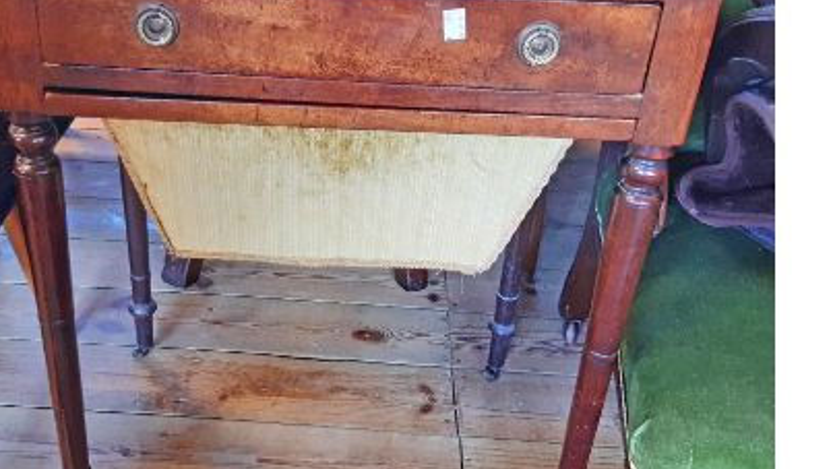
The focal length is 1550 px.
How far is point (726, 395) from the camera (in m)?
1.078
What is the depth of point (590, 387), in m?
1.184
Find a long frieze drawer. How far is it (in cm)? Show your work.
Pixel: (346, 34)
Edge pixels: (42, 15), (650, 52)
Apparent size = sqrt((650 - 42)^2 + (52 - 15)^2) = 609 px
Physical size: about 40.8 cm
Distance from the camera = focal length * physical size / apparent size = 1550 * 40.8 / 609 = 103.8 cm
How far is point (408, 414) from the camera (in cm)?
149.1
